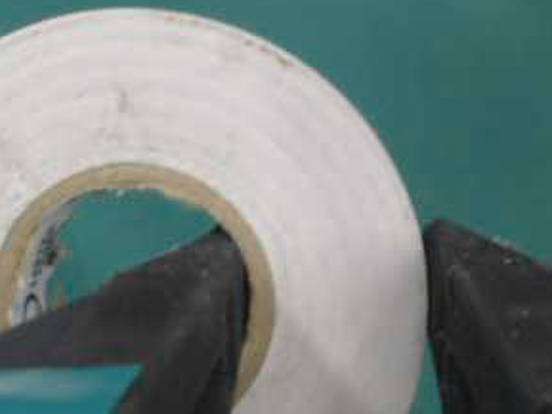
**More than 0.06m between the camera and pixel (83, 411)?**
yes

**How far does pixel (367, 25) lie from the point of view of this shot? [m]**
0.243m

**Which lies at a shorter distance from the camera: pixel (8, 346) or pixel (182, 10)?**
pixel (8, 346)

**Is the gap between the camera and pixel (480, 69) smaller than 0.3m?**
yes

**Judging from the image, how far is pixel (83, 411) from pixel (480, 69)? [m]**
0.168m

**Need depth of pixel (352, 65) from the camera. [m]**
0.243m

